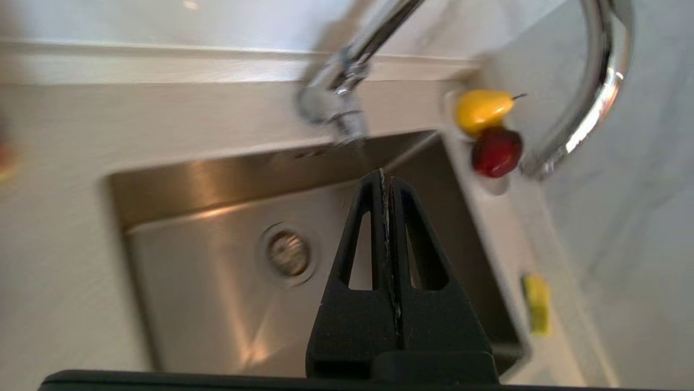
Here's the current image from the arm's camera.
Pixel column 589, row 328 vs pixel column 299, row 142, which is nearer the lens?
pixel column 299, row 142
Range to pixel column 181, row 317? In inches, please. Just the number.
20.4
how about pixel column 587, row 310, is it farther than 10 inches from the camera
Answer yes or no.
Yes
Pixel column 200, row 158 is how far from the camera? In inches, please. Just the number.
16.0
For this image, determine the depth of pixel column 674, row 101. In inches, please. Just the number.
18.7
